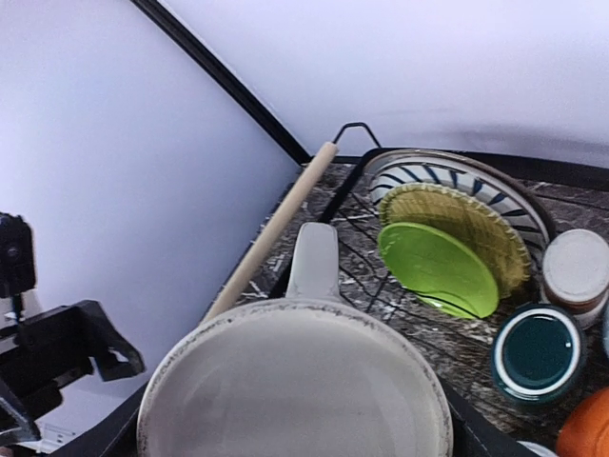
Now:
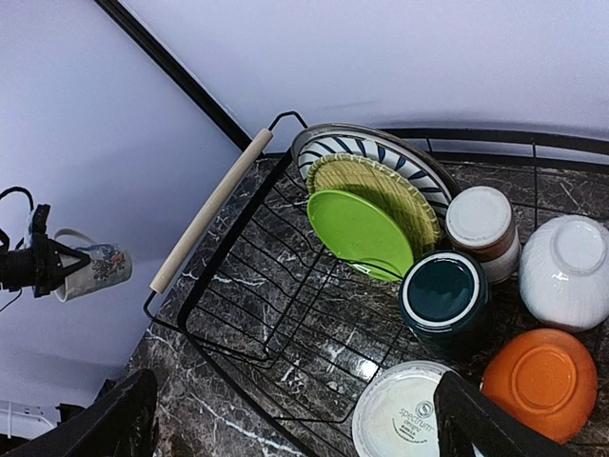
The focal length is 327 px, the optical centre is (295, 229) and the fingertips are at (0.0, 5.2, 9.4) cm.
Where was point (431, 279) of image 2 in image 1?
[528, 338]
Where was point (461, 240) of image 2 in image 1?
[559, 293]
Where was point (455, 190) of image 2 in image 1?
[552, 231]
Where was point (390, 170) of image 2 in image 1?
[488, 209]
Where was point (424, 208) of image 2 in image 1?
[519, 252]
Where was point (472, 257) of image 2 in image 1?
[570, 314]
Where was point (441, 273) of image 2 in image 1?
[538, 332]
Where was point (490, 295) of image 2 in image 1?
[584, 357]
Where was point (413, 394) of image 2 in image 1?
out of view
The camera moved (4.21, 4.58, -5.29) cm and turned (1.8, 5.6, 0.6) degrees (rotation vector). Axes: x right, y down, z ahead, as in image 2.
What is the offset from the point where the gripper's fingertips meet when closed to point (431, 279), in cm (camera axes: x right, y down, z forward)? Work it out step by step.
Same point in image 1: (528, 338)
Lens distortion: too large to triangulate
Depth ≈ 26.6 cm
Right of the camera ≈ 11.9 cm
Down from the camera ≈ 4.4 cm
From the fingertips = (right, down, depth) - fingertips = (11.9, 4.4, 26.6) - (0.0, 5.2, 9.4) = (11.9, -0.8, 17.2) cm
Between the fingers? no
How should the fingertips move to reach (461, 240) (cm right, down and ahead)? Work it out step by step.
Same point in image 1: (559, 293)
Lens distortion: too large to triangulate
Depth ≈ 26.9 cm
Right of the camera ≈ 14.9 cm
Down from the camera ≈ 1.0 cm
From the fingertips = (right, down, depth) - fingertips = (14.9, 1.0, 26.9) - (0.0, 5.2, 9.4) = (14.9, -4.2, 17.5) cm
Between the fingers? no
